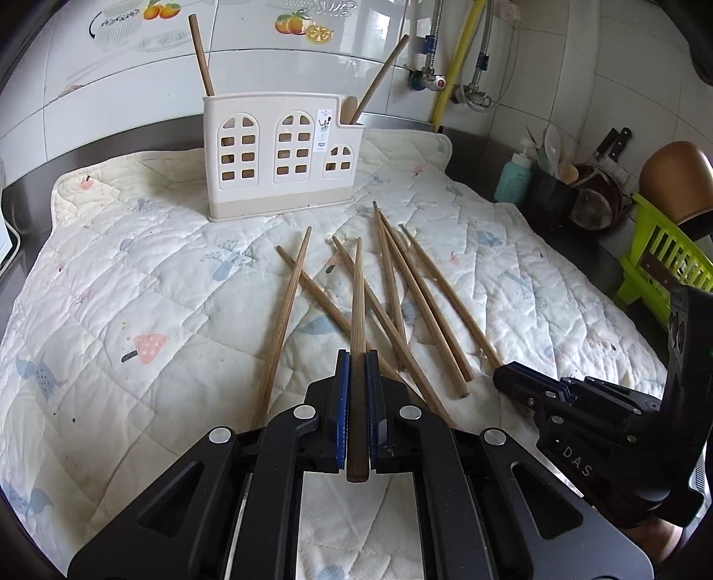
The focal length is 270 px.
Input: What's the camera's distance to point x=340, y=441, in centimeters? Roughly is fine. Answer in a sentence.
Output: The distance between the lens and point x=340, y=441 is 7 centimeters.
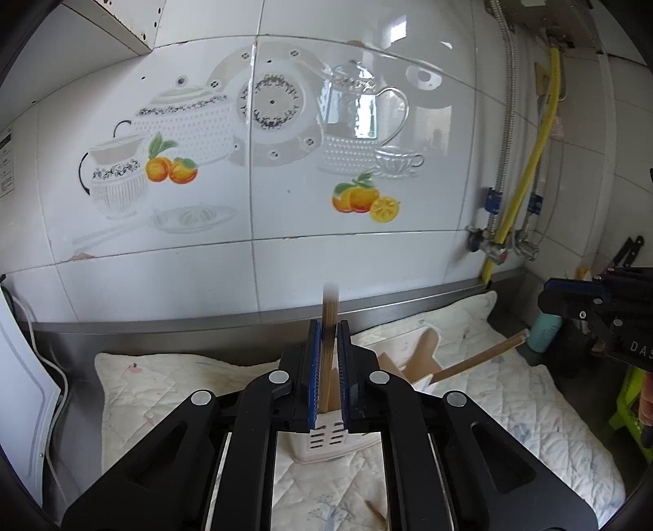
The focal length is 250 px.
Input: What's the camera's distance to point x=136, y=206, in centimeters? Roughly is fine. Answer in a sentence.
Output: The distance between the lens and point x=136, y=206 is 23 centimeters.
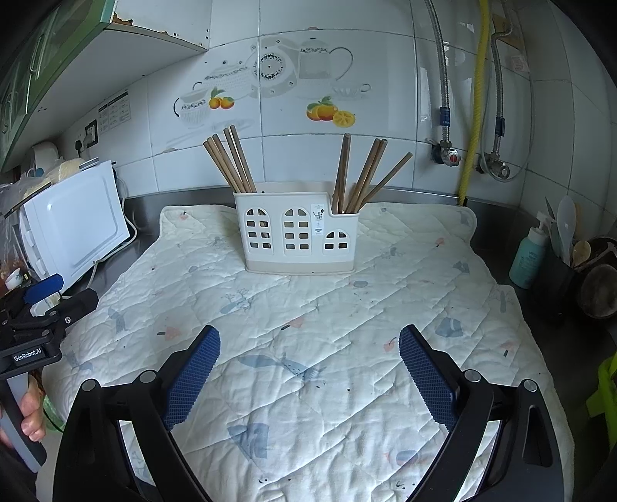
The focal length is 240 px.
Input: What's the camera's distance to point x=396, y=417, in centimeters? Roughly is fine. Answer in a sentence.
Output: The distance between the lens and point x=396, y=417 is 19 centimeters.
